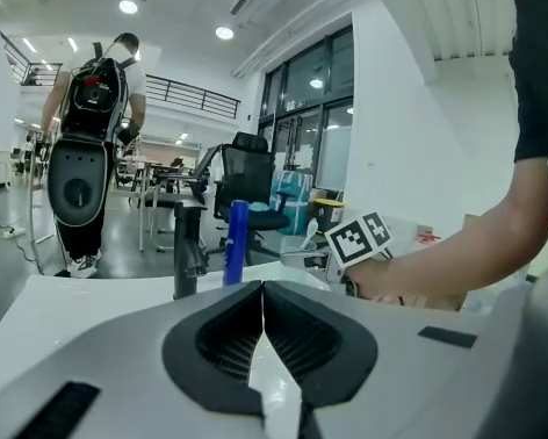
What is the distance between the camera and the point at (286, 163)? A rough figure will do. About 3.99 metres.
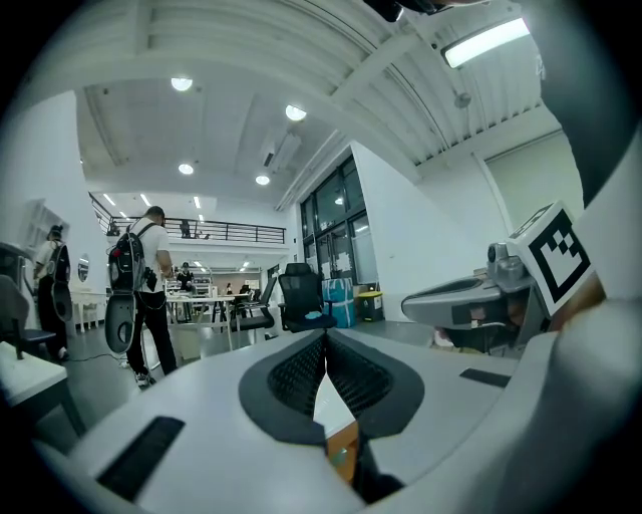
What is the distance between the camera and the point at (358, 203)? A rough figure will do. About 3.87 metres.
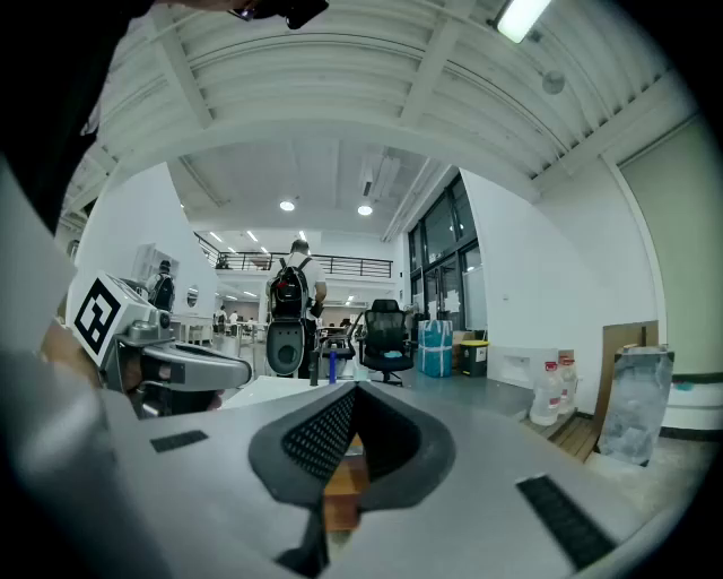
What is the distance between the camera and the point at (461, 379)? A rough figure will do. About 2.12 metres.
